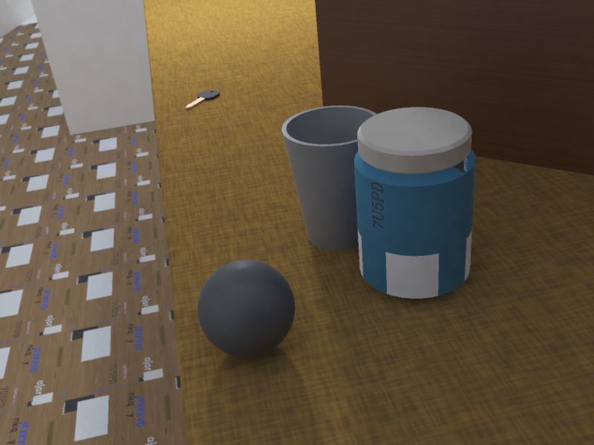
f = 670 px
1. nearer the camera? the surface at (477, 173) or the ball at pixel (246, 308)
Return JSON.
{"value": "ball at pixel (246, 308)"}
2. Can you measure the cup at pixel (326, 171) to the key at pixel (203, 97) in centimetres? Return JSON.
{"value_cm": 36.7}
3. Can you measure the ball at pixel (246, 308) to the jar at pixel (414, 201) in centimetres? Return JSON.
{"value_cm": 11.3}
